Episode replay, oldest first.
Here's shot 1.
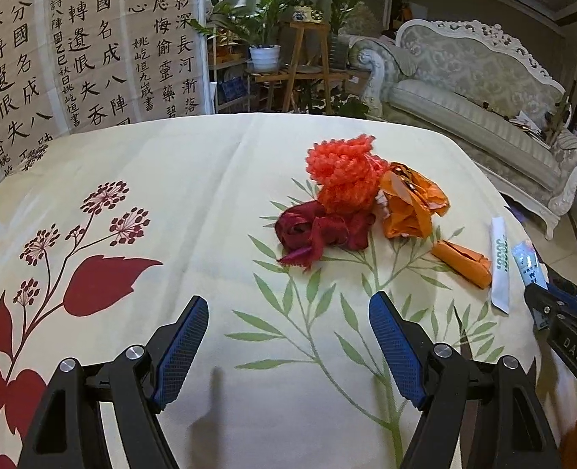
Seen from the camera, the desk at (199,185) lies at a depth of 8.8 in.
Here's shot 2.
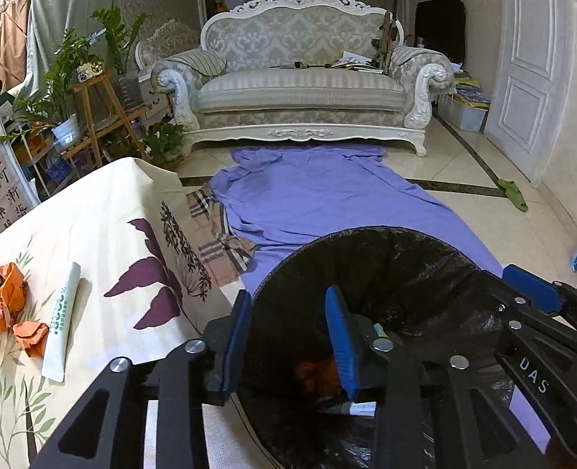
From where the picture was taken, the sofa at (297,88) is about 50.3 in away.
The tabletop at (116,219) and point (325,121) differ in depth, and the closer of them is the tabletop at (116,219).
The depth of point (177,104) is 54.5 in.
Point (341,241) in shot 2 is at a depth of 11.1 in.
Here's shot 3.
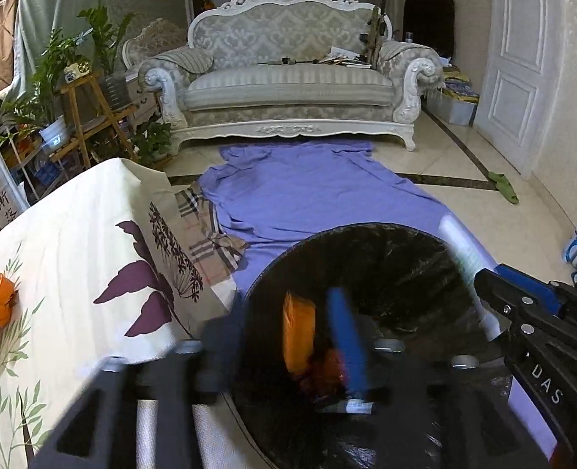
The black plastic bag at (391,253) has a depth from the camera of 11.3 in.
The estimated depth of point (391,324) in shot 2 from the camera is 13.3 in.
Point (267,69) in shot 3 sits 51.3 in from the camera.
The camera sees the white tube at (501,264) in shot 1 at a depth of 6.2 in.
